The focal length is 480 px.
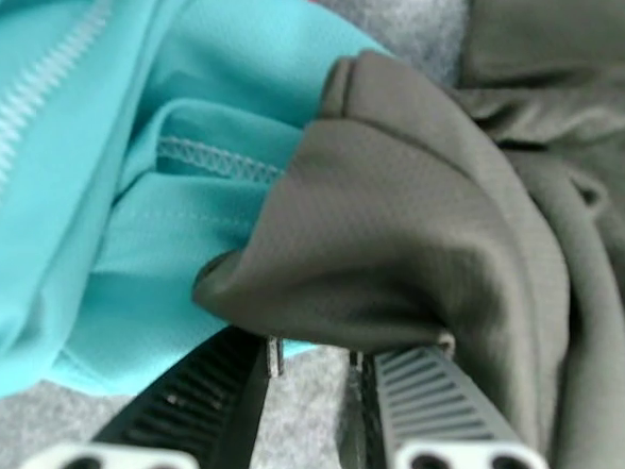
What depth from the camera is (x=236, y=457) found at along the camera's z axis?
92 millimetres

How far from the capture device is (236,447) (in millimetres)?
92

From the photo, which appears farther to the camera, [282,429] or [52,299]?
[282,429]

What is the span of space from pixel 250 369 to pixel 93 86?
6.3 centimetres

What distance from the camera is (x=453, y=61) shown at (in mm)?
119

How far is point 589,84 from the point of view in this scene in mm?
121

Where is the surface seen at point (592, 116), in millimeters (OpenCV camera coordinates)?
(68, -29, 120)

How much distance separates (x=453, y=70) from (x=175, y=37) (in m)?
0.07

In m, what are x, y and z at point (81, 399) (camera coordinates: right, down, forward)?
(-0.058, 0.041, 0.120)

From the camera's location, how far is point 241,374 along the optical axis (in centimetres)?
10.0

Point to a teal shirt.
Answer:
(85, 200)

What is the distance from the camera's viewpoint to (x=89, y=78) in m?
0.08

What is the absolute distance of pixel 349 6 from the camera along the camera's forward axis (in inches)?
4.48

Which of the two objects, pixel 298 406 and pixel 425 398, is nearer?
pixel 425 398

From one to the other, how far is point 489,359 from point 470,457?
0.03 m

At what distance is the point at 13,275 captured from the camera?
8.2cm
